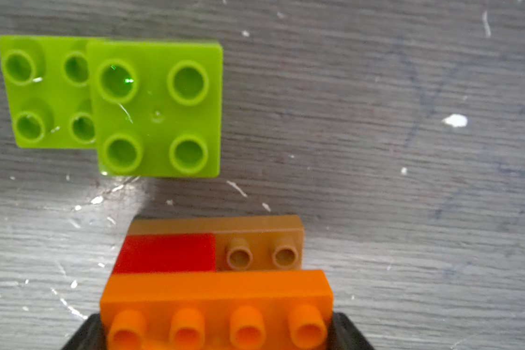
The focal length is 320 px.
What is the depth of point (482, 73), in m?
0.100
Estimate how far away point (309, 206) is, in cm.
11.4
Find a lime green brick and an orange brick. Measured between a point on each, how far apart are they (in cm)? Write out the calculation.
Lime green brick: at (128, 98), depth: about 6.9 cm
Orange brick: at (197, 329), depth: about 7.8 cm
Offset across the image: about 5.4 cm
Depth offset = 7.8 - 6.9 = 0.9 cm
Total distance = sqrt(offset across the image^2 + depth offset^2) = sqrt(5.4^2 + 0.9^2) = 5.5 cm
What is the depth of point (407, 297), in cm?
12.9
